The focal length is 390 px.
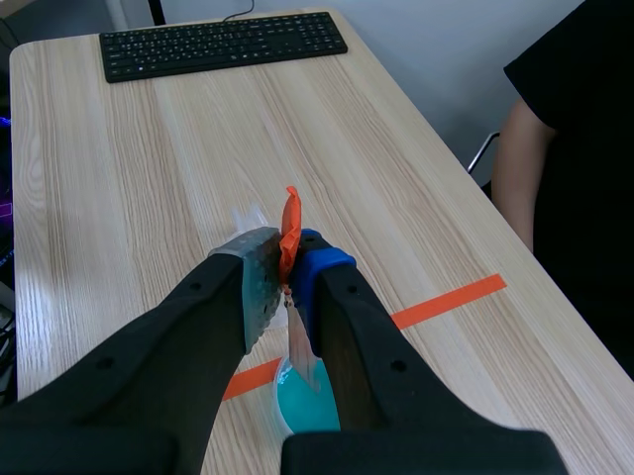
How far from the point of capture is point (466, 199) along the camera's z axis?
56.2 centimetres

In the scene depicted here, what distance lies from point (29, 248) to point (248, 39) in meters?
0.490

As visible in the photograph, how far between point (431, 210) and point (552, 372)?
0.807 ft

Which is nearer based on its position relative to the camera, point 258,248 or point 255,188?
point 258,248

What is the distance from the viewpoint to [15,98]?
57.3cm

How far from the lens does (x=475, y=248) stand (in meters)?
0.518

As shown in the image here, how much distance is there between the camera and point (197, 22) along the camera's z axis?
2.351 ft

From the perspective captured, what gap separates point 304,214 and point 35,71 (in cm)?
50.2

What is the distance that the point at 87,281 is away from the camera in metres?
0.435

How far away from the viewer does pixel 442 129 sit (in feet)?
3.180

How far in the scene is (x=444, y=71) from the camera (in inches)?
33.18

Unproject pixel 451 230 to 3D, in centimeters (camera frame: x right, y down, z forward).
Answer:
(17.5, -0.7, 53.0)

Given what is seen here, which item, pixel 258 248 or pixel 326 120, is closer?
pixel 258 248

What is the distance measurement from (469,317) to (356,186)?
0.753ft

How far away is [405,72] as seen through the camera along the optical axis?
861 millimetres

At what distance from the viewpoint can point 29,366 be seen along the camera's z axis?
0.381m

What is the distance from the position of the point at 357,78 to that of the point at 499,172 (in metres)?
0.302

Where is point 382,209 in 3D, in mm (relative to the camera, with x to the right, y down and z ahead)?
(83, -36, 537)

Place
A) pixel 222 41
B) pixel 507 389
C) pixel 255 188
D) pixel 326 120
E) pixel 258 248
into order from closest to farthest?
pixel 258 248, pixel 507 389, pixel 255 188, pixel 326 120, pixel 222 41

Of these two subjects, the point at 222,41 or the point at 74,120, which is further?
the point at 222,41

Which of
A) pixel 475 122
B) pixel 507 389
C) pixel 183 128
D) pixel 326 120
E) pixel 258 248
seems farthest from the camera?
pixel 475 122

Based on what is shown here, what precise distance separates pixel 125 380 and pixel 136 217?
18.67 inches

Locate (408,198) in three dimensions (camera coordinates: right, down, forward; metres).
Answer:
(0.122, -0.053, 0.552)
